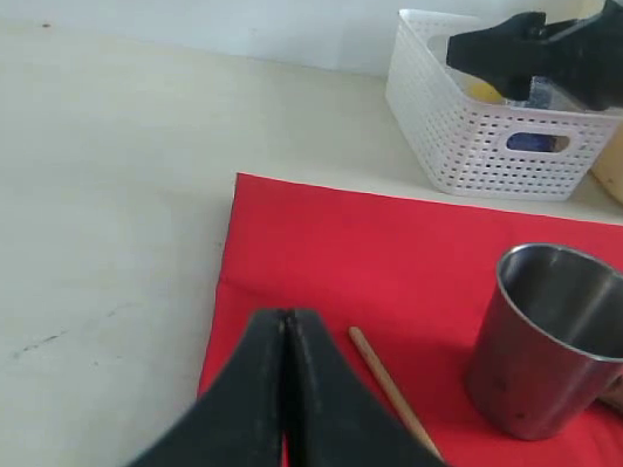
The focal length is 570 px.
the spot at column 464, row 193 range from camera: 19.6in.
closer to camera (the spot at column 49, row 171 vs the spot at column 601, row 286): The spot at column 601, row 286.
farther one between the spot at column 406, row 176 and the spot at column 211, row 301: The spot at column 406, row 176.
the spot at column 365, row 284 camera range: 14.9in.
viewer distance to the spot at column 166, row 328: 13.1in.
